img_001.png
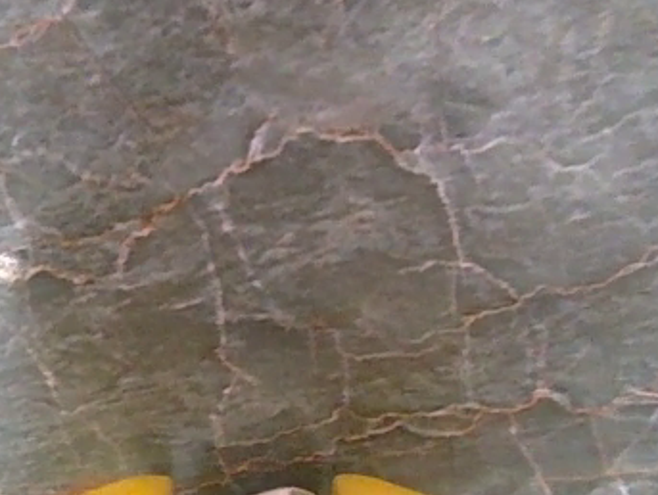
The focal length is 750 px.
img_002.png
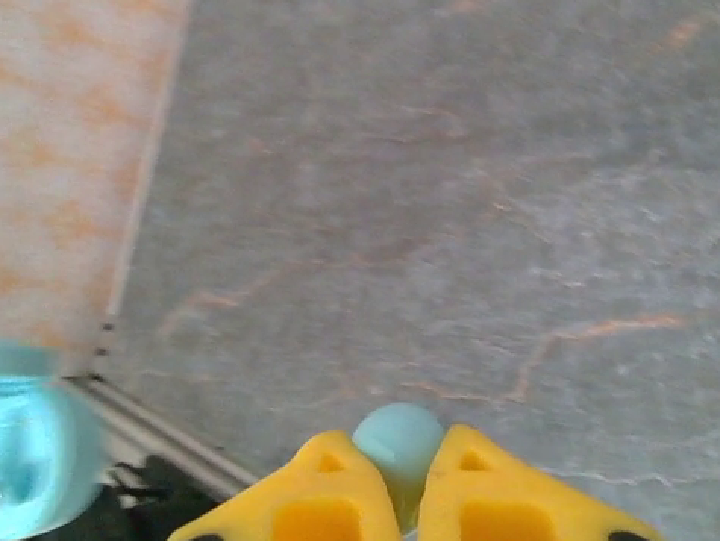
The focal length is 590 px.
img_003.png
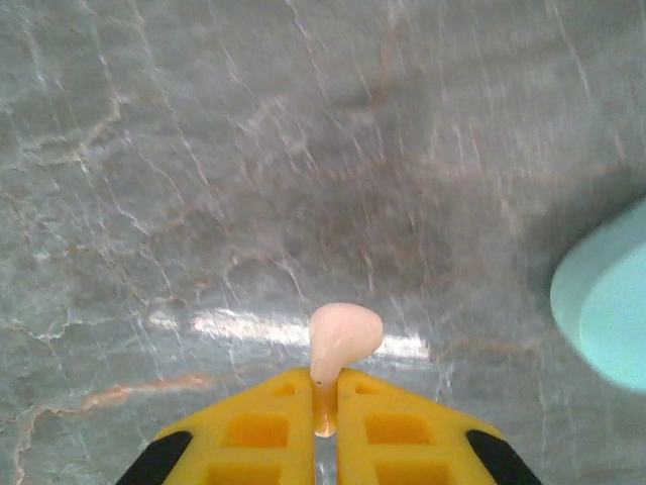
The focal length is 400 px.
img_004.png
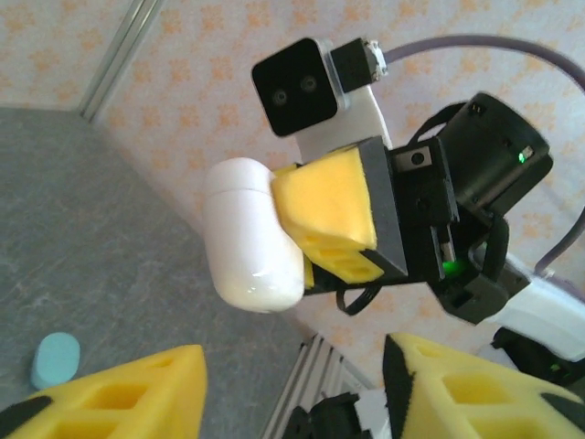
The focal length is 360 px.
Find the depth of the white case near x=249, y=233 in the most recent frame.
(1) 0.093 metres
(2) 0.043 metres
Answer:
1
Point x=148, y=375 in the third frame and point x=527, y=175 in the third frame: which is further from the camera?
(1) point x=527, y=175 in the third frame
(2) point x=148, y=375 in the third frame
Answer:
2
